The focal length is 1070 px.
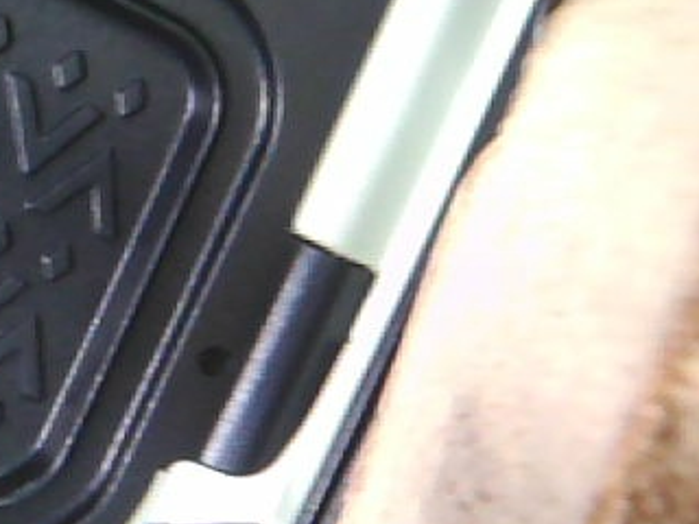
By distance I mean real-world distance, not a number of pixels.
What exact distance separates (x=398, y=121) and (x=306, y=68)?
0.069ft

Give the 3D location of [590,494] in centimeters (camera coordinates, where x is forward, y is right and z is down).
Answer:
(11.5, 2.6, 2.5)

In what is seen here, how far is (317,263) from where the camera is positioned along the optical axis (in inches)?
8.90

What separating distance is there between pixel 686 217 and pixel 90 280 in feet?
0.425

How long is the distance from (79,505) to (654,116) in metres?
0.147

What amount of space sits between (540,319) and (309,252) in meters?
0.096

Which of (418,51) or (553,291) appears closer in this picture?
(553,291)

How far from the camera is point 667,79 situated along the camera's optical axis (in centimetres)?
13.5

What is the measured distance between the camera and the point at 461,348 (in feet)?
0.500

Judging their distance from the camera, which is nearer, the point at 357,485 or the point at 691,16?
the point at 691,16

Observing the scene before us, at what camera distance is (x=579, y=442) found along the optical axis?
0.395 feet

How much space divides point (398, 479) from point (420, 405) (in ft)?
0.038

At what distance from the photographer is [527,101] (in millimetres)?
156

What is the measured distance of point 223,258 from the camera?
22.2cm

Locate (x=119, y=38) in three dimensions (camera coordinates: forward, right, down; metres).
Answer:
(0.206, -0.042, -0.041)

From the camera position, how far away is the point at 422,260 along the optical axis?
0.739ft

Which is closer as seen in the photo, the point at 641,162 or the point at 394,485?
the point at 641,162

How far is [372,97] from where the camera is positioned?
8.79 inches

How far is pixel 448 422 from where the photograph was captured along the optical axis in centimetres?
15.0

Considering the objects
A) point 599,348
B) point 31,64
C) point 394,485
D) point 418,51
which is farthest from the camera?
point 418,51

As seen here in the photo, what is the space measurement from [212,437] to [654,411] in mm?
134

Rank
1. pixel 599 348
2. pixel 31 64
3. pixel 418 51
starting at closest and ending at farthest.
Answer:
pixel 599 348
pixel 31 64
pixel 418 51

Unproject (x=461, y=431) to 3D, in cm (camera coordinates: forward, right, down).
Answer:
(14.6, 1.5, 2.3)
